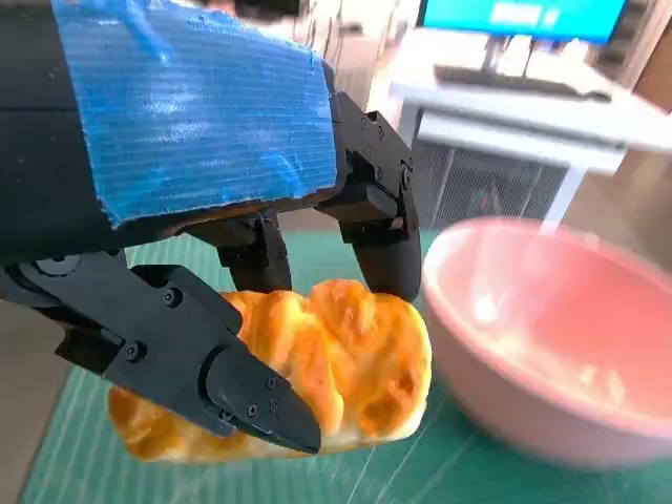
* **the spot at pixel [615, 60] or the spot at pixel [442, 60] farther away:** the spot at pixel [615, 60]
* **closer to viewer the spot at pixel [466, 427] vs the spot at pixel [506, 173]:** the spot at pixel [466, 427]
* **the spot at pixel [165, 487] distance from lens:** 23cm
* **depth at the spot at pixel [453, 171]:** 143cm
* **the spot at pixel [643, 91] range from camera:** 367cm
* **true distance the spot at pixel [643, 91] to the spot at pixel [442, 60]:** 354cm
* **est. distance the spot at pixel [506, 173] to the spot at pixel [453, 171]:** 18cm
